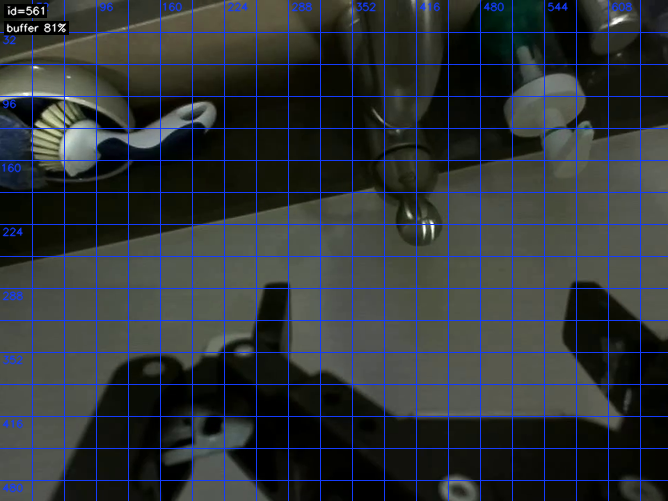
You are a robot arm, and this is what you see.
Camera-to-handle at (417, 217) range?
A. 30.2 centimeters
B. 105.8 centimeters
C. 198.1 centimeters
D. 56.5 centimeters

A

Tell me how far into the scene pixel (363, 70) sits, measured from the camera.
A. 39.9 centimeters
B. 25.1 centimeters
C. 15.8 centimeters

A

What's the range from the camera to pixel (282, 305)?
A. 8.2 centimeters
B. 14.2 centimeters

B

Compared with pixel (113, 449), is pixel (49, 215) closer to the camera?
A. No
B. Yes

A

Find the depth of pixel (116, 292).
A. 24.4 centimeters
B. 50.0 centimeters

B

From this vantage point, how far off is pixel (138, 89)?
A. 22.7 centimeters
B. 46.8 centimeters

B

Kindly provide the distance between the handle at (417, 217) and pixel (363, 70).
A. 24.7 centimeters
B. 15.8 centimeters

B

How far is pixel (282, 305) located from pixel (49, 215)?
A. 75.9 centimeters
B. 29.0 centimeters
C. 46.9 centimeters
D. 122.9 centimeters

C

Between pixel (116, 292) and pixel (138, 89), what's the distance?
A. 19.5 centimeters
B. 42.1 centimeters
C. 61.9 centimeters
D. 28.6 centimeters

A

